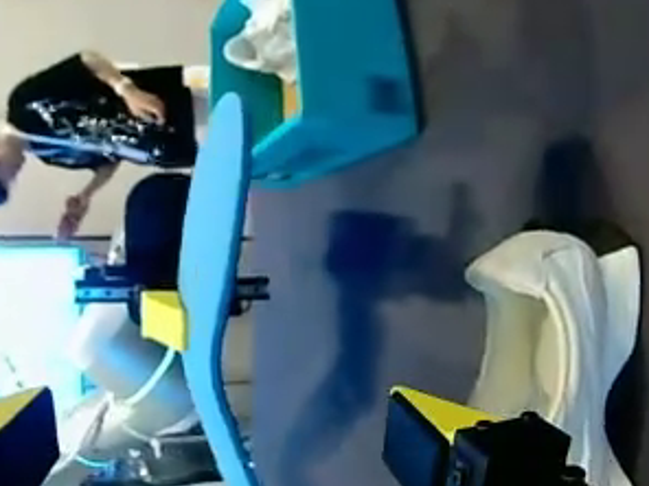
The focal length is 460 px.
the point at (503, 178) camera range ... 38.4 centimeters
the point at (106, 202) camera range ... 183.5 centimeters
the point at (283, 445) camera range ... 82.7 centimeters
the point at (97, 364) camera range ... 42.8 centimeters
